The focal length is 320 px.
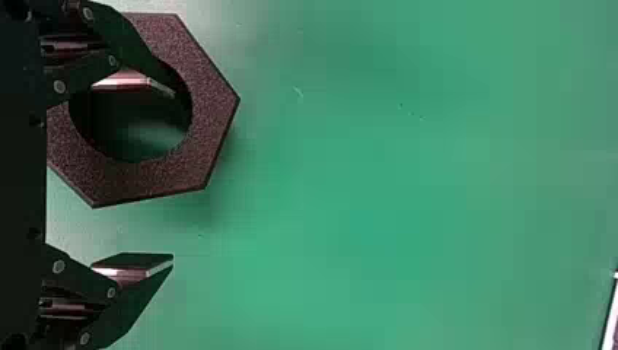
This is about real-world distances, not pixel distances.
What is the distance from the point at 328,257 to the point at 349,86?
0.159 metres

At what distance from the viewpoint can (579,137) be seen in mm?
373

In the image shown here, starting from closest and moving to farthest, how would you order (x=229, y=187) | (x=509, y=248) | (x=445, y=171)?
(x=229, y=187)
(x=445, y=171)
(x=509, y=248)

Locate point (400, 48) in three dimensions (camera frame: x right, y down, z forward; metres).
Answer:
(0.087, -0.125, 0.304)

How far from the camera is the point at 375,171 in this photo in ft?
0.989

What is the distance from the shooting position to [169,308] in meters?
0.256

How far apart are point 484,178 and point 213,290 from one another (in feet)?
0.959

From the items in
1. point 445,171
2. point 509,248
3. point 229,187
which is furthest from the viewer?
point 509,248

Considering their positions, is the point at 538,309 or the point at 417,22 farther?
the point at 538,309

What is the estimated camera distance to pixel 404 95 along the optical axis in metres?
0.307

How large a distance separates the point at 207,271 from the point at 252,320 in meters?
0.059

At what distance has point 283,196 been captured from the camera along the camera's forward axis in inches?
10.97

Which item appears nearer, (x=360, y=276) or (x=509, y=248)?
(x=360, y=276)

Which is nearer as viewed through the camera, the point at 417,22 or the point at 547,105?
the point at 417,22

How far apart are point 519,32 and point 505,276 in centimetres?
26.6

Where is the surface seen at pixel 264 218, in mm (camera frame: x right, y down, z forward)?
(-40, 35, 275)

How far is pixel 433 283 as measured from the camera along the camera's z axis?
0.319 metres

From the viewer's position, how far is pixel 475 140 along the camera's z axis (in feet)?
1.084

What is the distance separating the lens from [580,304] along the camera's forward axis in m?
0.386

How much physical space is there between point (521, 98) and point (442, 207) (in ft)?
0.507

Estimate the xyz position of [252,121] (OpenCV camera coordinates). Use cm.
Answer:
(-4.9, -4.8, 26.8)

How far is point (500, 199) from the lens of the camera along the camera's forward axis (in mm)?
341

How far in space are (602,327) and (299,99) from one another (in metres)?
0.475
